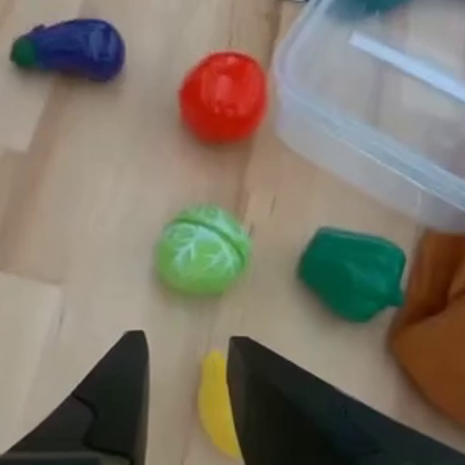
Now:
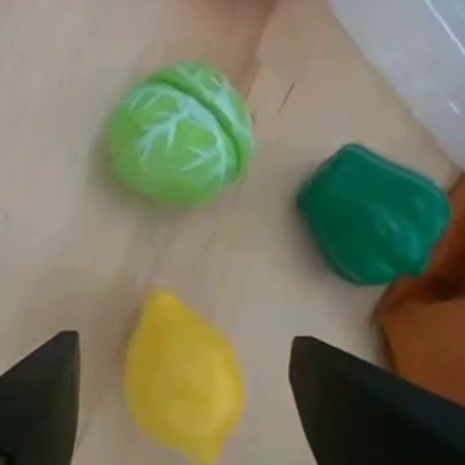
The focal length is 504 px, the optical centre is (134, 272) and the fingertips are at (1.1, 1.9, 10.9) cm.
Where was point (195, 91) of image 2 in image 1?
[201, 221]
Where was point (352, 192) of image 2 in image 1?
[330, 260]
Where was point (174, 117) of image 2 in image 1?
[192, 240]
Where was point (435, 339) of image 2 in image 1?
[432, 352]
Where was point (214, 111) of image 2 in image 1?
[215, 230]
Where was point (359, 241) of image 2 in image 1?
[344, 290]
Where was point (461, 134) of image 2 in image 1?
[406, 204]
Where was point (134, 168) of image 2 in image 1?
[175, 275]
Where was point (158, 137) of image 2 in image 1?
[185, 254]
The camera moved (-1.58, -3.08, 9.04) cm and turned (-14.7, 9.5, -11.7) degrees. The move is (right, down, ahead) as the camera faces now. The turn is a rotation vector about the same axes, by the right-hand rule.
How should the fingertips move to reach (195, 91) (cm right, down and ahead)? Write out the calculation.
In image 1: (201, 221)
Lens distortion: small
With the camera's turn undone = (201, 221) rotated by (14.7, -9.5, 11.7) degrees = (142, 93)
Shift in x = 142 - 195 = -53 px
Pixels from centre = 142 - 134 = 8 px
Depth = (focal length * move right - pixels from centre * move ahead) / shift = (504 * (-1.58) - 8 * 9.04) / (-53) = (-796.32 - 72.32) / (-53) = -868.64 / (-53) = 16.4 cm
Right of the camera = (x - centre x) * depth / focal length = (195 - 134) * 16.4 / 504 = 2.0 cm
Down from the camera = (y - centre y) * depth / focal length = (91 - 272) * 16.4 / 504 = -5.9 cm
Offset = (right, down, depth) - fingertips = (2.0, -5.9, 16.4) - (1.1, 1.9, 10.9) = (0.9, -7.8, 5.5) cm
Is that point where the fingertips would close? no
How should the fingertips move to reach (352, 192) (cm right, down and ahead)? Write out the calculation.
In image 1: (330, 260)
Lens distortion: small
With the camera's turn undone = (330, 260) rotated by (14.7, -9.5, 11.7) degrees = (255, 163)
Shift in x = 255 - 352 = -97 px
Pixels from centre = 255 - 134 = 121 px
Depth = (focal length * move right - pixels from centre * move ahead) / shift = (504 * (-1.58) - 121 * 9.04) / (-97) = (-796.32 - 1093.84) / (-97) = -1890.16 / (-97) = 19.5 cm
Right of the camera = (x - centre x) * depth / focal length = (352 - 134) * 19.5 / 504 = 8.4 cm
Down from the camera = (y - centre y) * depth / focal length = (192 - 272) * 19.5 / 504 = -3.1 cm
Offset = (right, down, depth) - fingertips = (8.4, -3.1, 19.5) - (1.1, 1.9, 10.9) = (7.3, -5.0, 8.6) cm
Is that point where the fingertips would close? no
